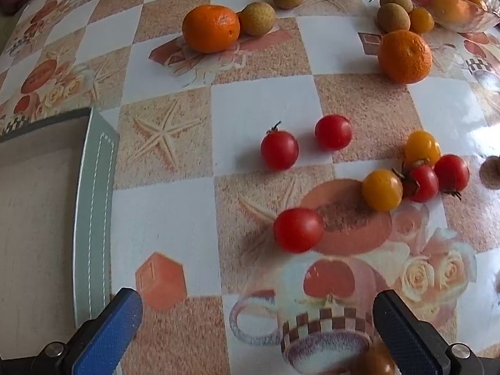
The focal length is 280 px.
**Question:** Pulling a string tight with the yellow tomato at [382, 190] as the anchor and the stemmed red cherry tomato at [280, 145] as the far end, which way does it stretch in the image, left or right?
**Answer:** Left.

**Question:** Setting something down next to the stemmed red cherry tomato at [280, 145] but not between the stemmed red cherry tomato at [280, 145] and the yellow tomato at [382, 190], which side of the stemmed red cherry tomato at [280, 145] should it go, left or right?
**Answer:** Left.

